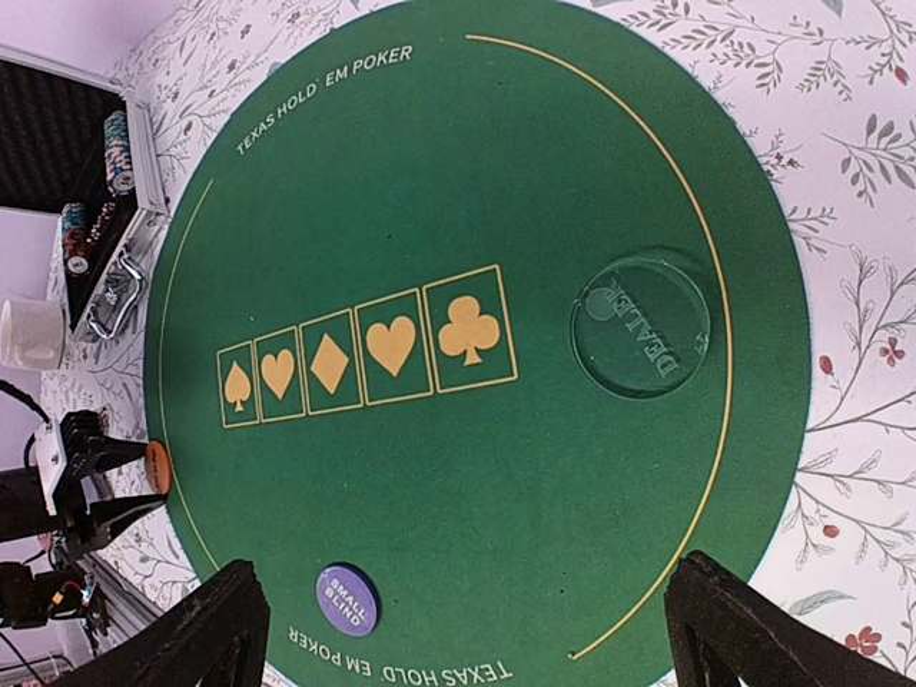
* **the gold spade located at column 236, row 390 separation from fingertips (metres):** 0.271
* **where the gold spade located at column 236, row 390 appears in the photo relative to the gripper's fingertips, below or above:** above
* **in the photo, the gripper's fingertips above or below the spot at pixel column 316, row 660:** above
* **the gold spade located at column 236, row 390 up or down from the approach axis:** down
